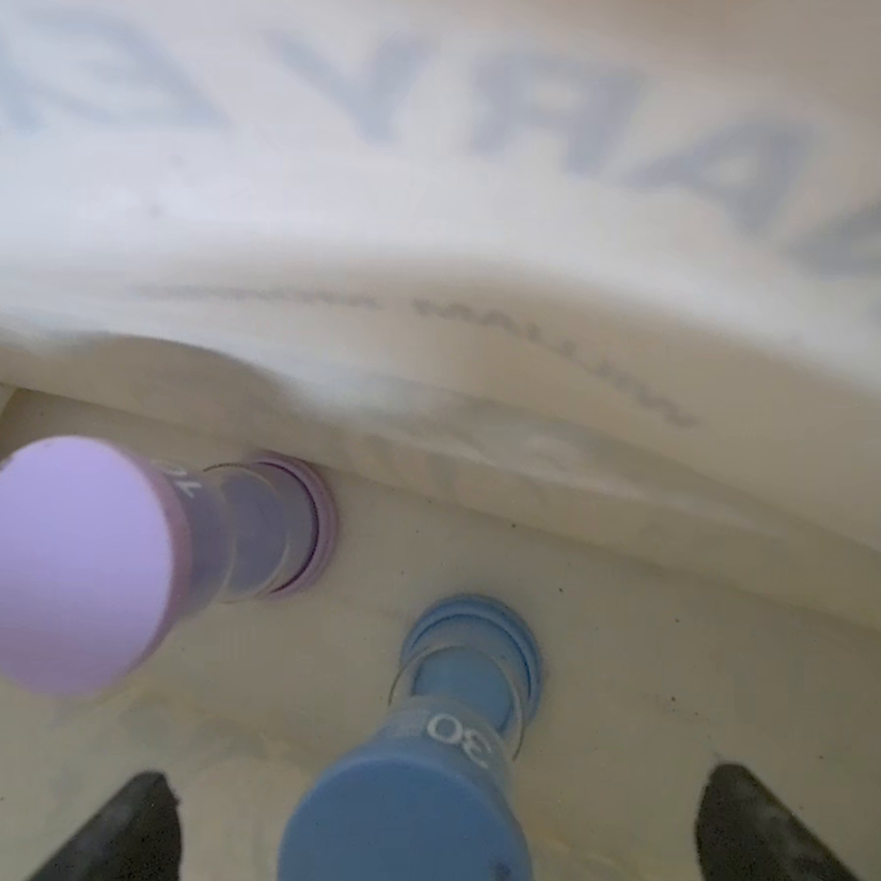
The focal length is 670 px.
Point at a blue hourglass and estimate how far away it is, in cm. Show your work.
Position in the image: (408, 873)
Endpoints: (299, 804), (514, 812)
Span in pixels = sqrt((514 - 299)**2 + (812 - 804)**2) = 215 px
Physical span ~ 3.6 cm
Depth = focal length * physical span / span in pixels = 670 * 3.6 / 215 = 11.2 cm
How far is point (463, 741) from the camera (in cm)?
12.3
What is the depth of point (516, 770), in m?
0.20
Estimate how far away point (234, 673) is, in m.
0.21
